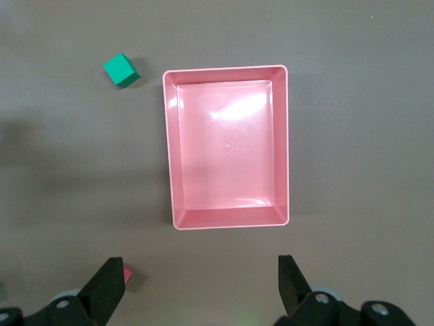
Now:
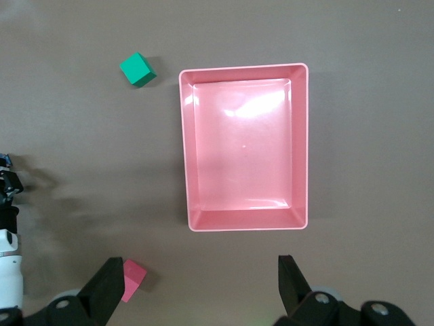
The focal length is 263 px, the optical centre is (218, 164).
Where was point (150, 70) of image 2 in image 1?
[134, 71]
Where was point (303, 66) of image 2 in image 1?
[283, 68]
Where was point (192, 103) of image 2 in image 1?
[176, 104]
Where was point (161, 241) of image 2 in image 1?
[146, 241]
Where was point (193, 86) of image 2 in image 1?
[177, 87]
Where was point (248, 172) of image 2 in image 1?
[232, 172]
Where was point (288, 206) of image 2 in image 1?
[271, 204]
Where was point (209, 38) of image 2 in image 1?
[192, 40]
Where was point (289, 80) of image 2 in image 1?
[270, 81]
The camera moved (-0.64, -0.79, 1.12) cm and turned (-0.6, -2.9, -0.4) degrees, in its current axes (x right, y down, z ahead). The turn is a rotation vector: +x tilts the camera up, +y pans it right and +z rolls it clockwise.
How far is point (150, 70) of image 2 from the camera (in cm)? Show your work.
Match in image 1: (134, 71)
Lens distortion: small
Without the rotation = (134, 71) rotated by (0.6, 2.9, 0.4) degrees = (149, 69)
Parallax in x = 149 − 150 = -1 px, too small to triangulate
Depth by eye ≈ 54.9 cm
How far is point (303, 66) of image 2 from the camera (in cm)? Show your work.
Match in image 1: (283, 68)
Lens distortion: small
Without the rotation = (283, 68) rotated by (0.6, 2.9, 0.4) degrees = (298, 64)
Parallax in x = 298 − 303 = -5 px, too small to triangulate
Depth by eye ≈ 49.0 cm
